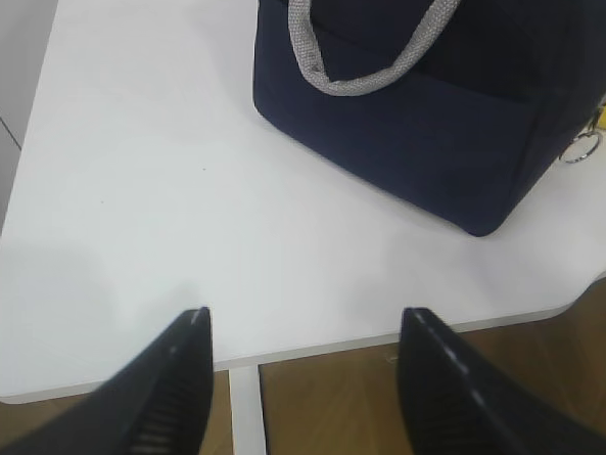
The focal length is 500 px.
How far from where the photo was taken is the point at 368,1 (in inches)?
11.60

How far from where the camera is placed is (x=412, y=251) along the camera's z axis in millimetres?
354

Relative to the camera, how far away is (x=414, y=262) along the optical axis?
1.144 ft

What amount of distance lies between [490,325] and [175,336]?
273mm

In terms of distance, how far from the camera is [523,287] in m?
0.337

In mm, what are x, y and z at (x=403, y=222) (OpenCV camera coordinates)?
(73, -4, 368)

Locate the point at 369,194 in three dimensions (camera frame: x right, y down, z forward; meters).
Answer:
(0.051, -0.025, 0.384)

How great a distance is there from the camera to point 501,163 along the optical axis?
310 millimetres

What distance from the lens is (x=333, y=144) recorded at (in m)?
0.378

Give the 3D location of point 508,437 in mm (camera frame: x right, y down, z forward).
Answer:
(28, 28, 70)

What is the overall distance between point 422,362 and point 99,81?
17.89 inches

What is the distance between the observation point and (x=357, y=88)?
306mm

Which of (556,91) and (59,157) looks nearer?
(556,91)

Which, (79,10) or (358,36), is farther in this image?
(79,10)

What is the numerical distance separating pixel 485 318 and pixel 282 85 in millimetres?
216

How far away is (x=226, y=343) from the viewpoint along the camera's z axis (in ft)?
1.045

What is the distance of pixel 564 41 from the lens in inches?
10.10

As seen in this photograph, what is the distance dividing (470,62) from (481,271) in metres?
0.140

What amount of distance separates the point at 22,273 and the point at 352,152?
0.247 metres

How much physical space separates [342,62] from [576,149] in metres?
0.202
